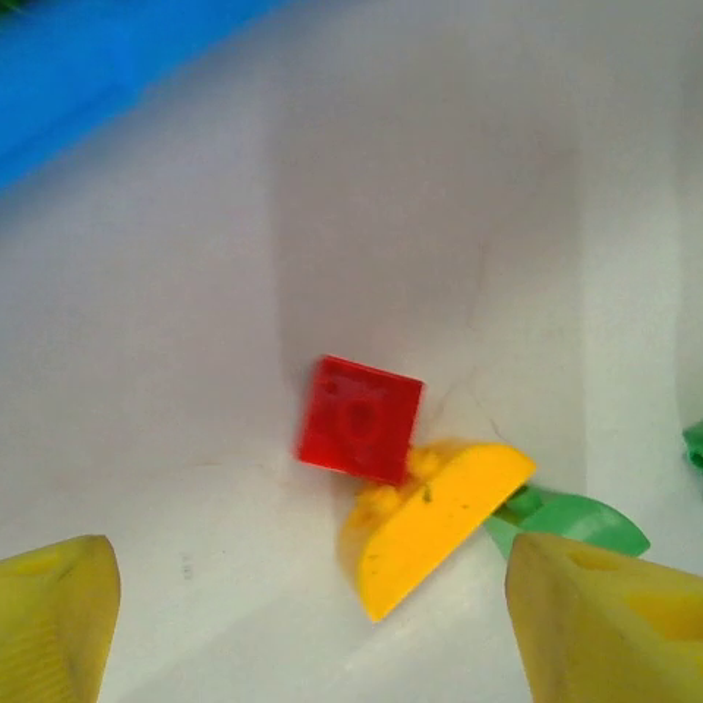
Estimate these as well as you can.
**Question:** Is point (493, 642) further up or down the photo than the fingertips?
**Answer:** Down.

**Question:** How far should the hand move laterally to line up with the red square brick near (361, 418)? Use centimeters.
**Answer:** 1.5 centimeters to the right.

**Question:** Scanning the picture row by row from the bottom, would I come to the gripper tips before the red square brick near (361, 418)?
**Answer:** Yes.

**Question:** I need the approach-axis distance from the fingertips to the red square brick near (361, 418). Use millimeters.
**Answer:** About 73 millimeters.

